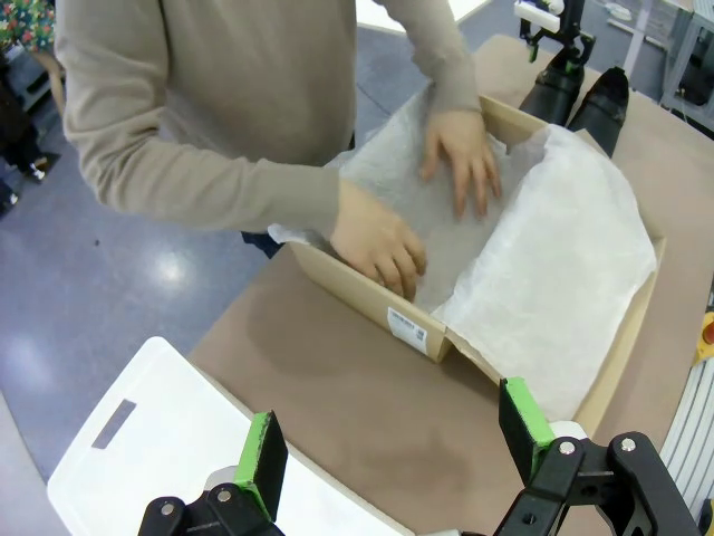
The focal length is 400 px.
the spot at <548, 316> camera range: 42 cm
